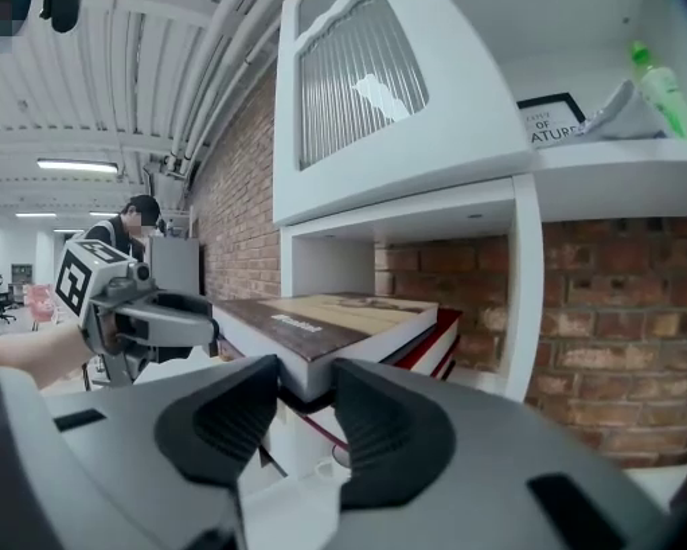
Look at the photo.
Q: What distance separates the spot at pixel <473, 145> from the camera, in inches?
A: 4.4 inches
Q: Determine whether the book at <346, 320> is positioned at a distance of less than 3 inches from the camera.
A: No
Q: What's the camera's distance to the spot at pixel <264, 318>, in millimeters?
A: 135 millimeters
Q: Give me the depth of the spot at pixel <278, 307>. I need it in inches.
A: 6.5 inches
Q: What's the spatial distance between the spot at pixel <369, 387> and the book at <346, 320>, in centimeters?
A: 7.1 centimeters
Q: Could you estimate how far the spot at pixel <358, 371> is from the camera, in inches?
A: 3.5 inches
